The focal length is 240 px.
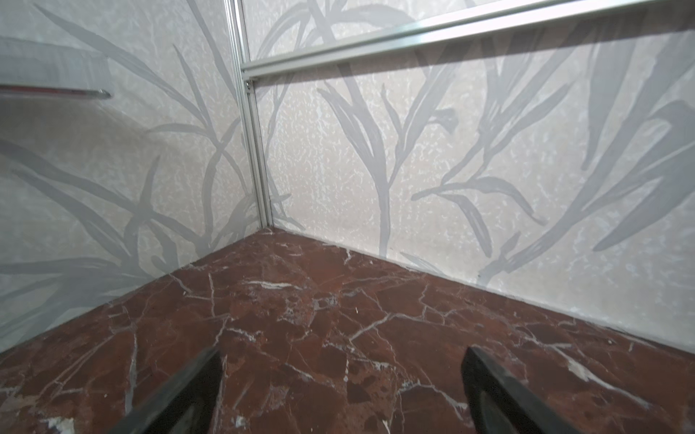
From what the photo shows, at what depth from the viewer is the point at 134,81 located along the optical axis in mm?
478

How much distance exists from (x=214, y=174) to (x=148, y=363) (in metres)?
0.425

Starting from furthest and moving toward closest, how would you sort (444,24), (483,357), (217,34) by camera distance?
(217,34), (444,24), (483,357)

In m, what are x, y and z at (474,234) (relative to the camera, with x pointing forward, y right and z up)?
(0.452, 0.250, -0.027)

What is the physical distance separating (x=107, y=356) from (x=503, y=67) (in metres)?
0.686

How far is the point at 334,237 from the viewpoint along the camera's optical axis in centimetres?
65.0

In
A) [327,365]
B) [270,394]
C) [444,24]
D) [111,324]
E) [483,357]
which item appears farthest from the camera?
[111,324]

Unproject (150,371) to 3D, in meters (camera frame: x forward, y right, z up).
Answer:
(0.316, -0.243, -0.185)

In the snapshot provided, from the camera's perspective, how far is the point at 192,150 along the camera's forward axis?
58.2 cm

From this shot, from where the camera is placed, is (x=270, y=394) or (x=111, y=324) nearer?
(x=270, y=394)

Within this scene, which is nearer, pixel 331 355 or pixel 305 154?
pixel 331 355

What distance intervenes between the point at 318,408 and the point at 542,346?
299 mm

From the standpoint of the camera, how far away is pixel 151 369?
0.319 meters

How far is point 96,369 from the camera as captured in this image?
1.060ft

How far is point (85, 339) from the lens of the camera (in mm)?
370

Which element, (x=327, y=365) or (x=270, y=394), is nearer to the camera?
(x=270, y=394)

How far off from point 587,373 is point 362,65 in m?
0.547

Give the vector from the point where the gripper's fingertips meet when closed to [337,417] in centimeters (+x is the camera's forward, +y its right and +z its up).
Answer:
(16.3, 0.0, -14.6)

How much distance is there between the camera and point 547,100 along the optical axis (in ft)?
1.133

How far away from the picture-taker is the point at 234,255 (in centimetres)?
57.6

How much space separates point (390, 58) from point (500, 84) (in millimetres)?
187

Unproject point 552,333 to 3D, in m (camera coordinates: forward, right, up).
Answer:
(0.340, 0.298, -0.150)

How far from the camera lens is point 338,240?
648 mm

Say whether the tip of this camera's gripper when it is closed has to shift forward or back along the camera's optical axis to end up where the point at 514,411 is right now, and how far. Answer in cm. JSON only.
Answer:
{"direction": "back", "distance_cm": 2.8}

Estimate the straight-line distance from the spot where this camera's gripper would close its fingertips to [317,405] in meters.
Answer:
0.227

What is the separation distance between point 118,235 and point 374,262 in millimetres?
526

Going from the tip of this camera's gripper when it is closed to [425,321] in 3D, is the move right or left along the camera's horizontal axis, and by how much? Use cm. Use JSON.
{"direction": "right", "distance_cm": 13.3}
